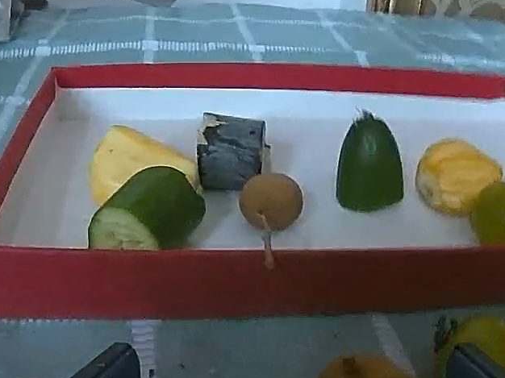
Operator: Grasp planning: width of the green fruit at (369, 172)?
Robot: 3.1 cm.
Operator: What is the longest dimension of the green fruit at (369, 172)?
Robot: 4.7 cm.
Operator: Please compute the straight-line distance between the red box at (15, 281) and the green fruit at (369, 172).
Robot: 16.7 cm.
